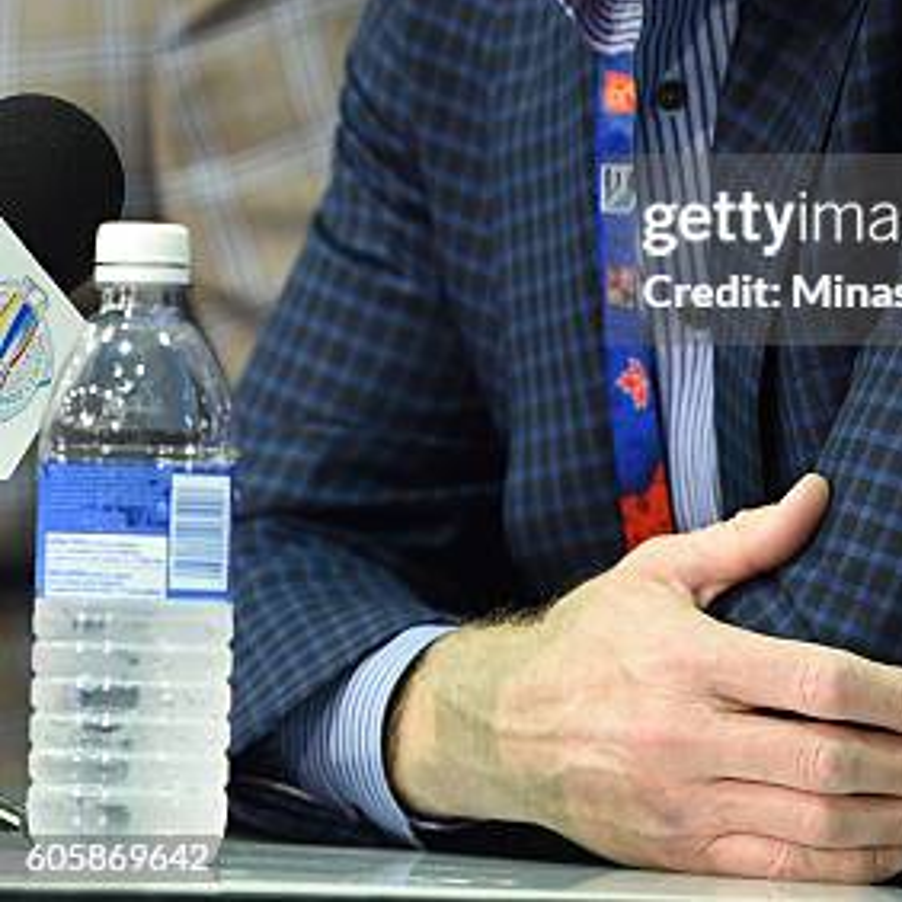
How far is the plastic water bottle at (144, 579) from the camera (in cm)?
331.4
